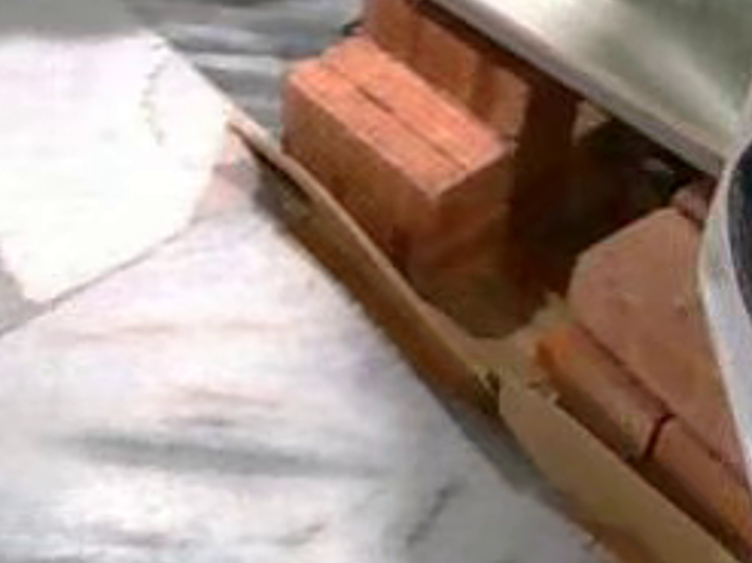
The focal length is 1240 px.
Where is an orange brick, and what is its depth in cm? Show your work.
Position in the image: (616, 409)
Endpoints: (543, 336), (651, 443)
Size in the image = √((651 − 543)² + (443 − 336)²) = 152 px
Physical size ≈ 10.6 cm
Depth = focal length × physical size / size in the image = 1240 × 10.6 / 152 = 86.5 cm
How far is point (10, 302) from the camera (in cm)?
107.3
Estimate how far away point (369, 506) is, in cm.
91.6
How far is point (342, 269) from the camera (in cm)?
108.0
